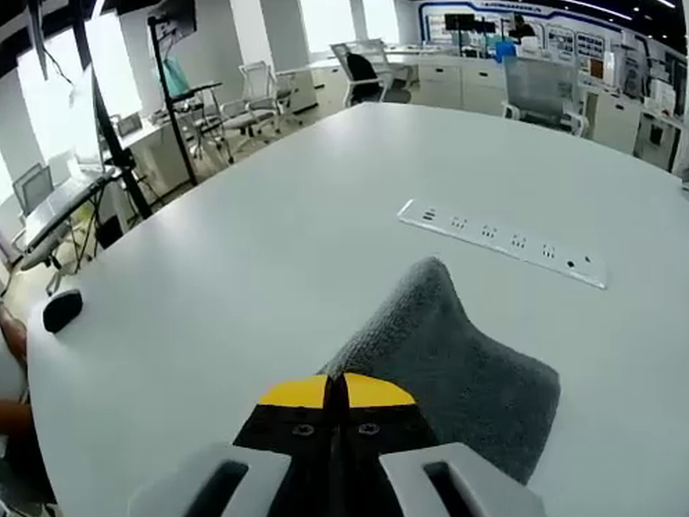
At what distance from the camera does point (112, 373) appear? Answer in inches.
Looks like 9.5in.
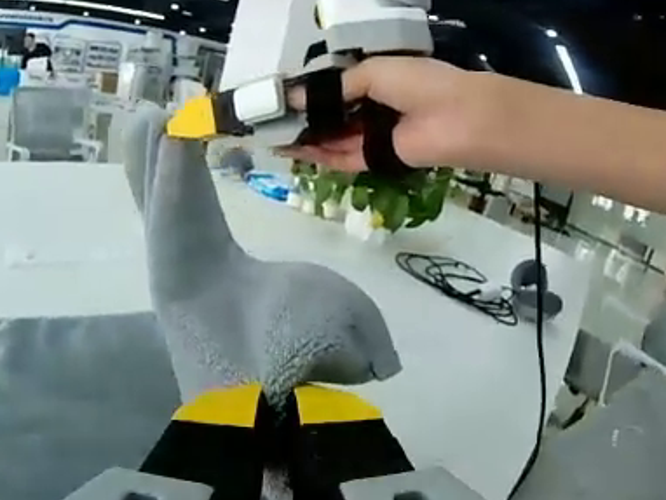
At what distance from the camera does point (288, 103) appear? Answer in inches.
Looks like 8.0in.
